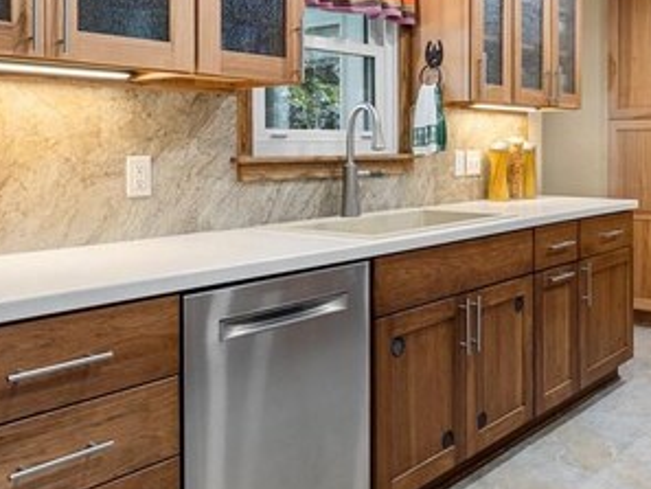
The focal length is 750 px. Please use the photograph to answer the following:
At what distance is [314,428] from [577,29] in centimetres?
264

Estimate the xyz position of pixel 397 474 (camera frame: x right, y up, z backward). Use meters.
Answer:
(0.23, -0.69, -2.37)

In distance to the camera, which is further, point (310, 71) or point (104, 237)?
point (310, 71)

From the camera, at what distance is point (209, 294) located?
1836mm

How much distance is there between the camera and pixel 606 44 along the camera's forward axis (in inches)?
188

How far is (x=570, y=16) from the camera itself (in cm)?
368

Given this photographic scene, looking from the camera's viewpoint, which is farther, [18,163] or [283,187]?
[283,187]

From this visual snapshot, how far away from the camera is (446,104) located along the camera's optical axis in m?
3.20

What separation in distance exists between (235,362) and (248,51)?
0.90 metres

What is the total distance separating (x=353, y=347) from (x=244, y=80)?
2.77ft

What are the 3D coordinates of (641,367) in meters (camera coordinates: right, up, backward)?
(1.70, -0.68, -3.91)

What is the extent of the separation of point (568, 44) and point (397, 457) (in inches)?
93.8

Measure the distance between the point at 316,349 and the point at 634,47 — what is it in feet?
11.9

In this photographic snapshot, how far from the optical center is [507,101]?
10.8ft

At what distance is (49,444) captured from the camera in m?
1.63

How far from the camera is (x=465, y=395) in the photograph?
259 centimetres

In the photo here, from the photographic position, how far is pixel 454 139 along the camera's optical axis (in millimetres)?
3503

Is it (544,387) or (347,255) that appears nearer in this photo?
(347,255)

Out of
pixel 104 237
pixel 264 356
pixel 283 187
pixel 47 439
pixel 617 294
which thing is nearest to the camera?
pixel 47 439

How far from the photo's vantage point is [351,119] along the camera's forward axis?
2.81m

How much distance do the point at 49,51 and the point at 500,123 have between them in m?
2.47

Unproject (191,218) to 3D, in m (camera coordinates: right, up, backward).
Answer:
(-0.41, 0.09, -2.53)

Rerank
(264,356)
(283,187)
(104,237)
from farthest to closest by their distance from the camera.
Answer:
(283,187) → (104,237) → (264,356)
